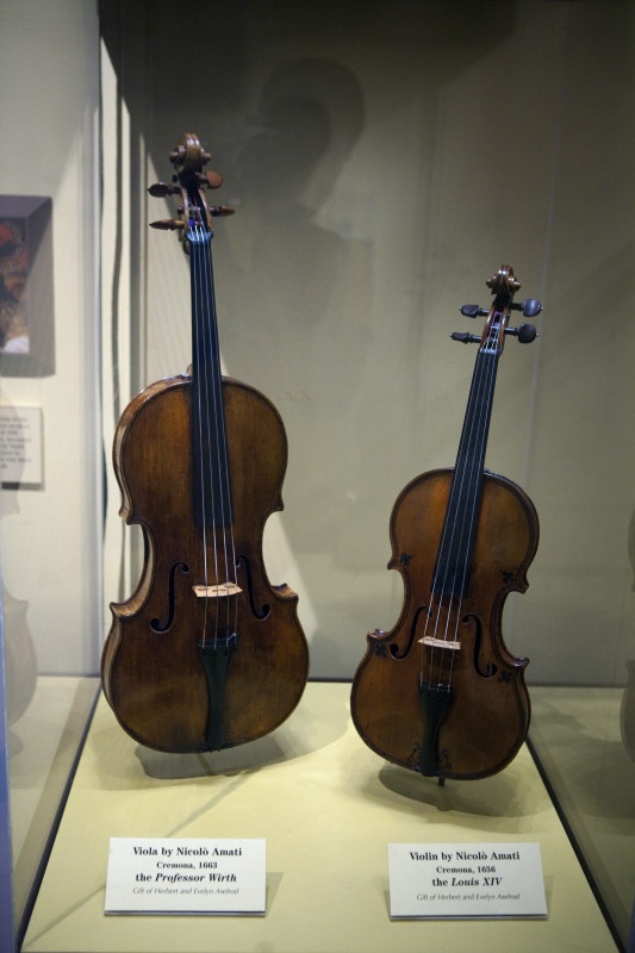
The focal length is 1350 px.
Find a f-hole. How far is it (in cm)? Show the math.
Location: (170, 599)
Opposite edges: (159, 631), (181, 562)
Size in pixels = √((181 - 159)² + (631 - 562)²) = 72 px
Physical size ≈ 8.3 cm
Depth = focal length × physical size / size in pixels = 1350 × 8.3 / 72 = 155.6 cm
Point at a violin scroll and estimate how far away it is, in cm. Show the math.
Location: (190, 188)
Opposite edges: (186, 250), (191, 132)
Size in pixels = √((191 - 186)² + (250 - 132)²) = 118 px
Physical size ≈ 12.8 cm
Depth = focal length × physical size / size in pixels = 1350 × 12.8 / 118 = 146.4 cm
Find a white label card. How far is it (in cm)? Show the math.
Location: (466, 880)
Opposite edges: (390, 879), (543, 882)
Size in pixels = √((543 - 390)² + (882 - 879)²) = 153 px
Physical size ≈ 16.3 cm
Depth = focal length × physical size / size in pixels = 1350 × 16.3 / 153 = 143.8 cm
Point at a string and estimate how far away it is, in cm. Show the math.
Location: (213, 446)
Opposite edges: (195, 220), (224, 639)
Size in pixels = √((224 - 195)² + (639 - 220)²) = 420 px
Physical size ≈ 46.4 cm
Depth = focal length × physical size / size in pixels = 1350 × 46.4 / 420 = 149.1 cm
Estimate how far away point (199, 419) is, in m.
1.48
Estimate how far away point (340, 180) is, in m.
1.70
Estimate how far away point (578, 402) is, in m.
1.69
